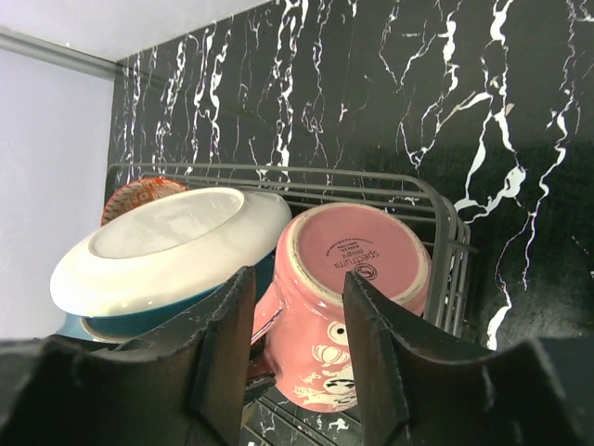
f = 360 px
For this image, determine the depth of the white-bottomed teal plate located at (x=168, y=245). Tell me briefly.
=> It's 10.8 in away.
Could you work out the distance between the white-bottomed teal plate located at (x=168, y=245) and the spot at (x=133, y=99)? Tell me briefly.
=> Best guess: 19.9 in.
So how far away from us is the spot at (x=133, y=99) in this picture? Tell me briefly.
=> Looks like 26.1 in.
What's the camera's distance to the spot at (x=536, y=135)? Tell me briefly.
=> 9.1 in or so.
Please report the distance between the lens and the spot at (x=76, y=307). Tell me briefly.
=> About 9.4 in.
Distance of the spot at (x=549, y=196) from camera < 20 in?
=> Yes.
